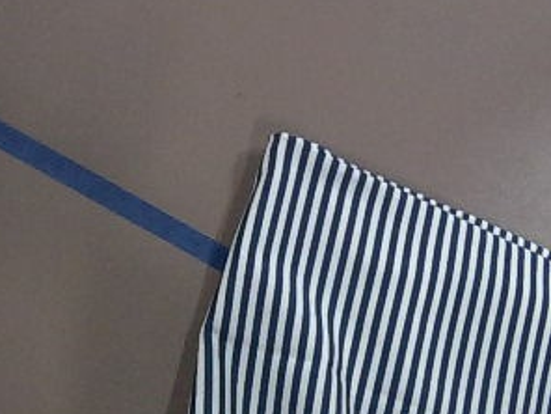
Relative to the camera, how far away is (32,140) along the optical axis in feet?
1.119

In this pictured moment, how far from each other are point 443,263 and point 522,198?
0.190ft

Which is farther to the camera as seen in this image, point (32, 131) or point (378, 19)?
point (378, 19)

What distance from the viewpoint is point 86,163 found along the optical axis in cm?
34.5

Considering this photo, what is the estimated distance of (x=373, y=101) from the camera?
383mm

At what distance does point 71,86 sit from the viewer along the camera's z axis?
1.156 ft

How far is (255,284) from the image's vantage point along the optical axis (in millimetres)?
343

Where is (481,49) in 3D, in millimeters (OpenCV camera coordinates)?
(97, -74, 404)

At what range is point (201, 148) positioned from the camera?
1.176ft

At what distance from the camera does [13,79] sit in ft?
1.140

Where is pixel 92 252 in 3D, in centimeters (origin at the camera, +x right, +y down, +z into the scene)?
(-7.0, 1.7, 33.5)

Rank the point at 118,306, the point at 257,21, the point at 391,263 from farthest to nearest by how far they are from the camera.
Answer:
the point at 257,21 → the point at 391,263 → the point at 118,306

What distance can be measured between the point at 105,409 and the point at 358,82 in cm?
17.4

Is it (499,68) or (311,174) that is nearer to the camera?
(311,174)

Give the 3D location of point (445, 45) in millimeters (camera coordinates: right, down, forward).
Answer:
(79, -75, 400)

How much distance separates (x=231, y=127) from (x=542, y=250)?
0.146 metres

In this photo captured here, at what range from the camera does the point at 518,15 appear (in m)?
0.416

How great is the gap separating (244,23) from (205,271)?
4.40 inches

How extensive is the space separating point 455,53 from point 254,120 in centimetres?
10.4

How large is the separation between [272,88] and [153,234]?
0.272ft

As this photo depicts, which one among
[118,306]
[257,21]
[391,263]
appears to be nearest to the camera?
[118,306]

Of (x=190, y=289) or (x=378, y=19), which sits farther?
(x=378, y=19)

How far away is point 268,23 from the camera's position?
1.251ft
